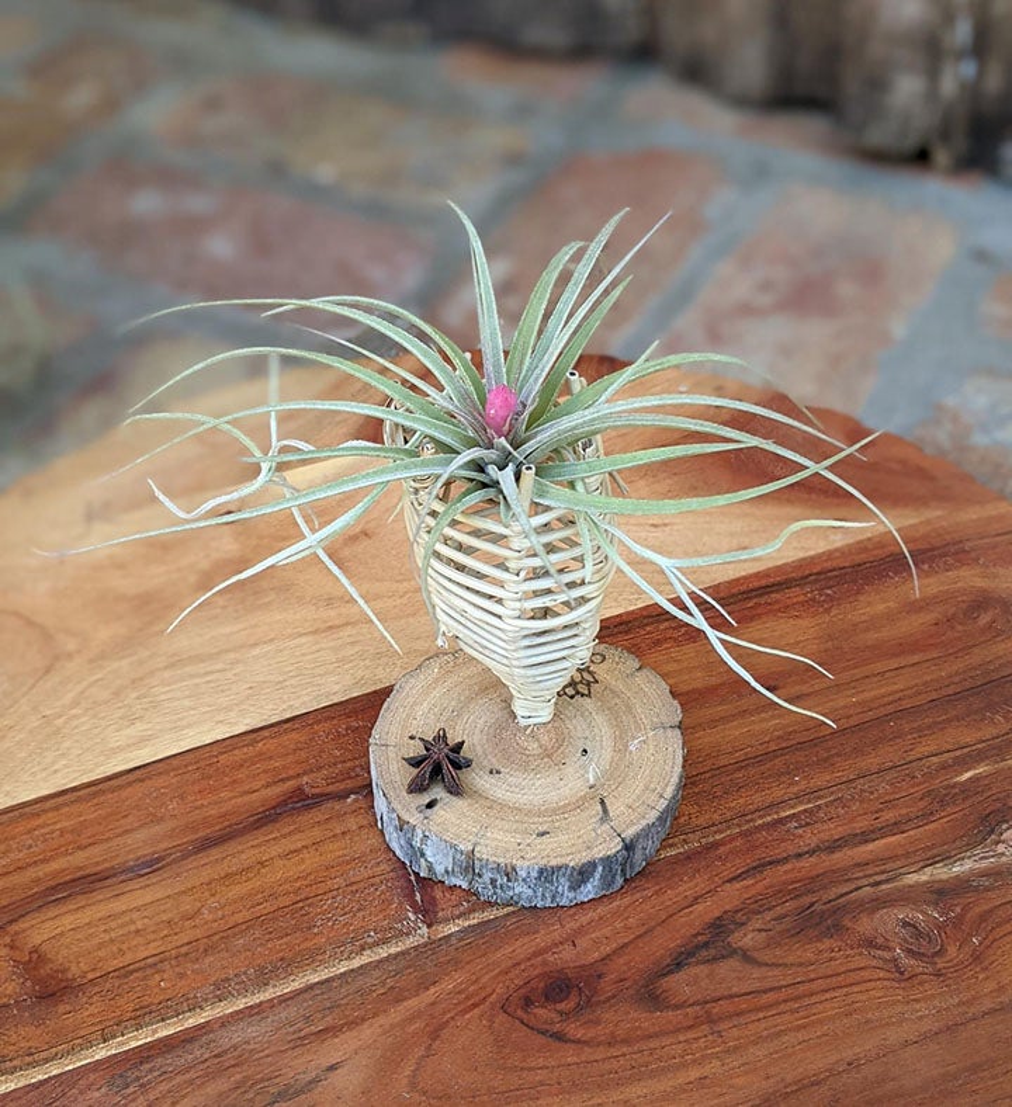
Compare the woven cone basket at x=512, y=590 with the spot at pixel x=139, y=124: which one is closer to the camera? That would be the woven cone basket at x=512, y=590.
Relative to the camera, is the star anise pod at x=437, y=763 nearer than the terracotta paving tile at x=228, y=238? yes
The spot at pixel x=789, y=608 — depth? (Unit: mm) 729mm, roughly.
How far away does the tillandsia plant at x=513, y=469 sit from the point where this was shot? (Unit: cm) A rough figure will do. About 60cm.
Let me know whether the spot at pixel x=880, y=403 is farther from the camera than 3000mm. no
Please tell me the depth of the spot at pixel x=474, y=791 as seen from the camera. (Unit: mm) Approximately 658mm.
